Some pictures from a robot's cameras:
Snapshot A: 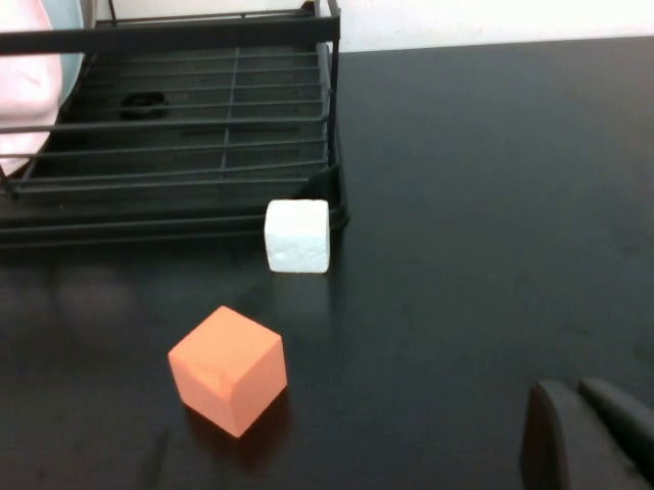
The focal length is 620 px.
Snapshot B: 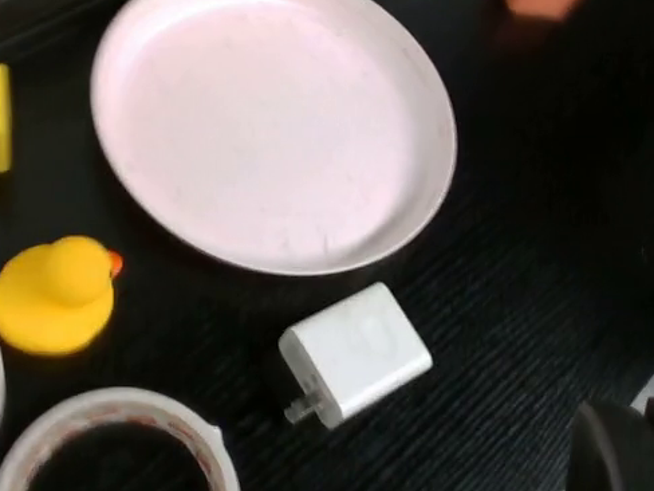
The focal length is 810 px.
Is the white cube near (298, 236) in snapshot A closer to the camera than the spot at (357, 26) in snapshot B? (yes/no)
yes

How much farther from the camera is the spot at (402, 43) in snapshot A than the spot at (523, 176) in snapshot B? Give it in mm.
178 mm

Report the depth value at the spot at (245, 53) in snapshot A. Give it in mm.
593 mm

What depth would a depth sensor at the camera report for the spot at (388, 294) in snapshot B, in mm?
377 mm

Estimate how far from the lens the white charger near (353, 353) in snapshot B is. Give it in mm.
355 mm

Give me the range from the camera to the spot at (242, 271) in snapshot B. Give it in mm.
393 mm

